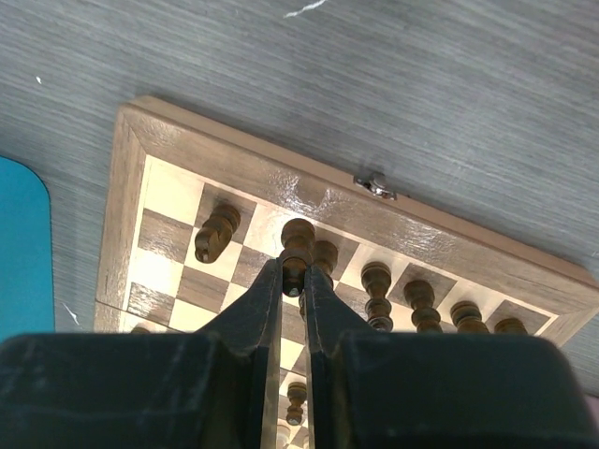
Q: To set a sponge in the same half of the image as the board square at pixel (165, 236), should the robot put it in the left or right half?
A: left
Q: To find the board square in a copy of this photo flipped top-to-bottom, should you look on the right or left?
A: left
